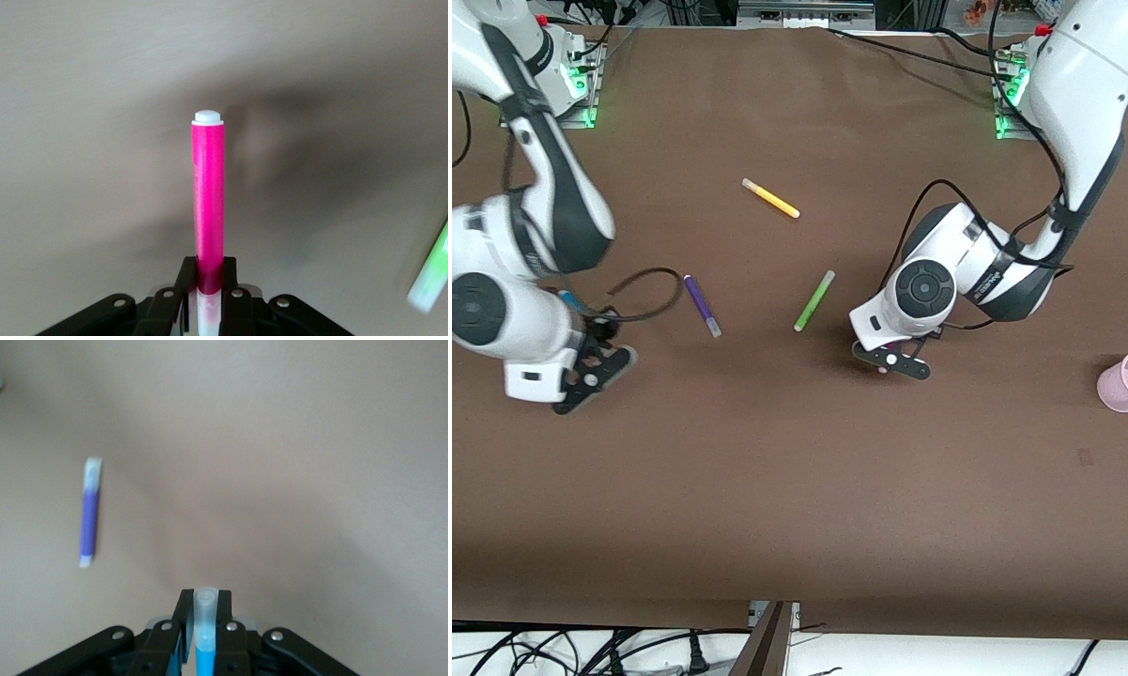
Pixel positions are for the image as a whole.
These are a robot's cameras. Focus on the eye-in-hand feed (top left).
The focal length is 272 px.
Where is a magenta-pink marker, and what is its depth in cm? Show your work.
Location: (208, 203)
Endpoints: (194, 202), (223, 202)
Size in the image = 223 - 194 = 29 px
Physical size ~ 1.4 cm
Depth = focal length * physical size / size in the image = 272 * 1.4 / 29 = 13.1 cm
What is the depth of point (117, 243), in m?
0.184
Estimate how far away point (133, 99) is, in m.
0.148
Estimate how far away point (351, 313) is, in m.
0.212
